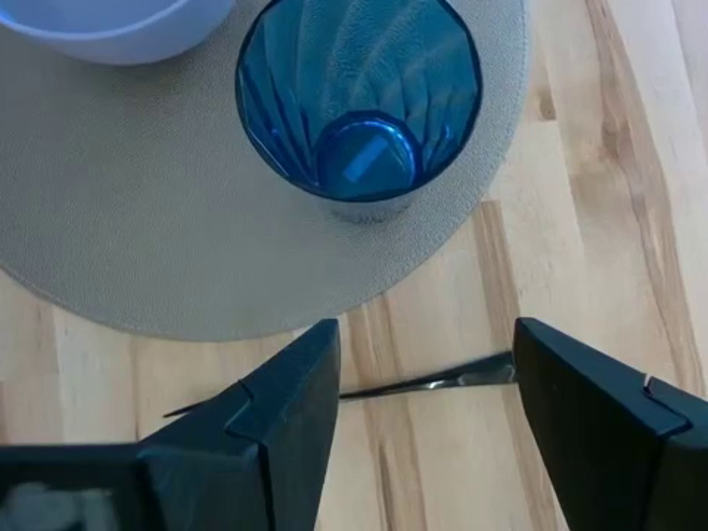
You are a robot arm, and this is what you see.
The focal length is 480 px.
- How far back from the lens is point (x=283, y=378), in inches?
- 3.0in
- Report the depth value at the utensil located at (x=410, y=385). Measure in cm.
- 26.9cm
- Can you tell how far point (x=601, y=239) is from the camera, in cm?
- 27.2cm
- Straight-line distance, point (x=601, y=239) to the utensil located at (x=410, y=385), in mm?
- 141mm
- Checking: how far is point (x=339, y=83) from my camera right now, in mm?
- 247mm
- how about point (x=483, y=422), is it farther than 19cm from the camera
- Yes
